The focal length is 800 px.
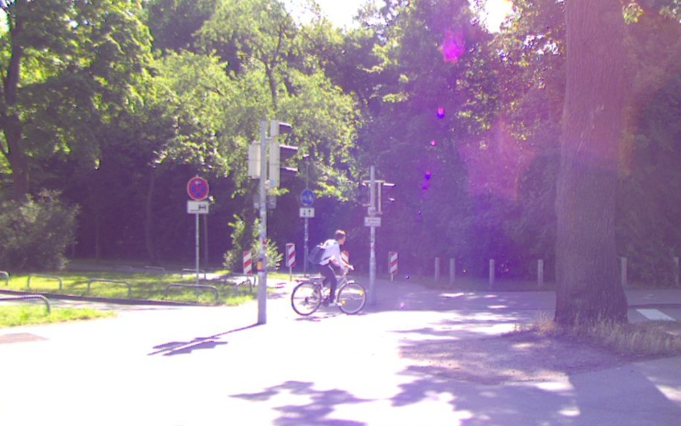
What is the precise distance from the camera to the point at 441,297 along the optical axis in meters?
21.4

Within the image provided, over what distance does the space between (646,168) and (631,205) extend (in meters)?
3.73

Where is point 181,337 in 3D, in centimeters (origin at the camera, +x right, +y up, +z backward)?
(-228, -174, -1177)

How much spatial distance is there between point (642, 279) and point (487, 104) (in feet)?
49.3

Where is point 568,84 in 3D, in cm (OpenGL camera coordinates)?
(332, 179, -1134)

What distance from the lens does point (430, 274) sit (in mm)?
31345

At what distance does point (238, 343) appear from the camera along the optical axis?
1081cm

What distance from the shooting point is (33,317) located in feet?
46.9

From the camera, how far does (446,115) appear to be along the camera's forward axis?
32276mm

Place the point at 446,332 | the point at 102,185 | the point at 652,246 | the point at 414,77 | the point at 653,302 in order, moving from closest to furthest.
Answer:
the point at 446,332 < the point at 653,302 < the point at 652,246 < the point at 414,77 < the point at 102,185

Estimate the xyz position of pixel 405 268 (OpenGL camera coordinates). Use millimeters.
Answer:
(2944, -2353, -35270)

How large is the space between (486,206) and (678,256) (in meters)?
7.37

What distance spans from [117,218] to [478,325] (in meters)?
52.3

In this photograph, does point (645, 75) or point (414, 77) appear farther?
point (414, 77)

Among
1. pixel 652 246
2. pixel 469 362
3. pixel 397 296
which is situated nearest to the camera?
pixel 469 362

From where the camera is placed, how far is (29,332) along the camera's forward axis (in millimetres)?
12639

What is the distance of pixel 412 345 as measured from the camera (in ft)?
34.4

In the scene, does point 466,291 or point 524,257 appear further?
point 524,257

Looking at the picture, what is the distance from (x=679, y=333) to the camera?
10753mm

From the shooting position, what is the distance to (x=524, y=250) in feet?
94.7

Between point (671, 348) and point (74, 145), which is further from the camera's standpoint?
point (74, 145)

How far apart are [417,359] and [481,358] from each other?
29.6 inches

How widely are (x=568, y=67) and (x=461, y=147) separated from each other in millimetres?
20970
